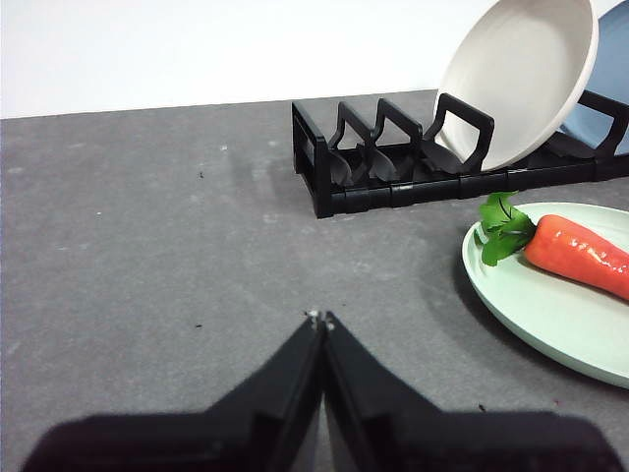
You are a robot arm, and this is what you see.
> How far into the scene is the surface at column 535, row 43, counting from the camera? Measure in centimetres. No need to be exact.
46 centimetres
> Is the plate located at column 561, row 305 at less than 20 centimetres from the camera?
No
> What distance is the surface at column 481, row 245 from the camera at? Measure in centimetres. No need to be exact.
35 centimetres
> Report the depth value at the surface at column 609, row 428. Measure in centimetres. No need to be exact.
24 centimetres
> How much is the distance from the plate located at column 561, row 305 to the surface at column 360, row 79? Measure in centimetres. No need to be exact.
58 centimetres
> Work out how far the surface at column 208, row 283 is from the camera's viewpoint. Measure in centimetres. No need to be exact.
34 centimetres
